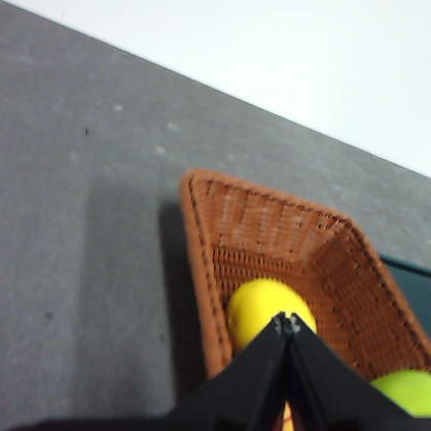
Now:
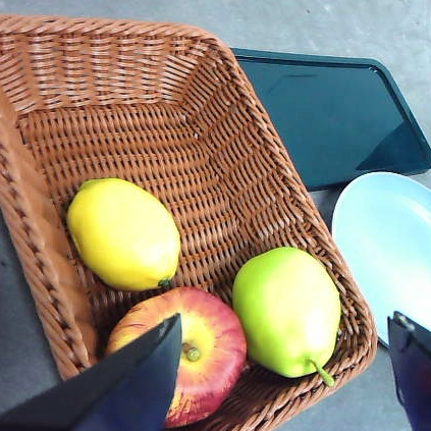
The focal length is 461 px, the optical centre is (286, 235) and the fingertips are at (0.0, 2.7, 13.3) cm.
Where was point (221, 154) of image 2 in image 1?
[345, 305]
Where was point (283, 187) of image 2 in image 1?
[405, 332]
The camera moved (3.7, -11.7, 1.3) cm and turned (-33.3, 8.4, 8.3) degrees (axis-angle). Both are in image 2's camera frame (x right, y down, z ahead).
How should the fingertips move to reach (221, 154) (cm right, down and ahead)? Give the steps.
Match in image 1: (345, 305)
Lens distortion: small
Corrected for the turn = (345, 305) rotated by (33.3, -8.4, -8.3) degrees = (267, 19)
Shift in y = 19 - 154 = -135 px
Pixels from centre = 19 - 235 = -216 px
Depth = (focal length · move down - pixels from centre · move ahead) / shift = (461 · (-11.7) - (-216) · 1.3) / (-135) = (-5393.7 - (-280.8)) / (-135) = -5112.9 / (-135) = 37.9 cm
Right of the camera = (x - centre x) · depth / focal length = (221 - 286) · 37.9 / 461 = -5.3 cm
Down from the camera = (y - centre y) · depth / focal length = (154 - 235) · 37.9 / 461 = -6.7 cm
From the fingertips = (right, down, depth) - fingertips = (-5.3, -6.7, 37.9) - (0.0, 2.7, 13.3) = (-5.3, -9.4, 24.6) cm
Is that point where the fingertips would close? no
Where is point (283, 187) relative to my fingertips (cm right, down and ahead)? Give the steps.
Match in image 1: (405, 332)
Lens distortion: small
Corrected for the turn = (405, 332) rotated by (33.3, -8.4, -8.3) degrees = (331, 41)
Shift in y = 41 - 187 = -146 px
Pixels from centre = 41 - 235 = -194 px
Depth = (focal length · move down - pixels from centre · move ahead) / shift = (461 · (-11.7) - (-194) · 1.3) / (-146) = (-5393.7 - (-252.2)) / (-146) = -5141.5 / (-146) = 35.2 cm
Right of the camera = (x - centre x) · depth / focal length = (283 - 286) · 35.2 / 461 = -0.2 cm
Down from the camera = (y - centre y) · depth / focal length = (187 - 235) · 35.2 / 461 = -3.7 cm
From the fingertips = (right, down, depth) - fingertips = (-0.2, -3.7, 35.2) - (0.0, 2.7, 13.3) = (-0.2, -6.4, 21.9) cm
Is that point where the fingertips would close? no
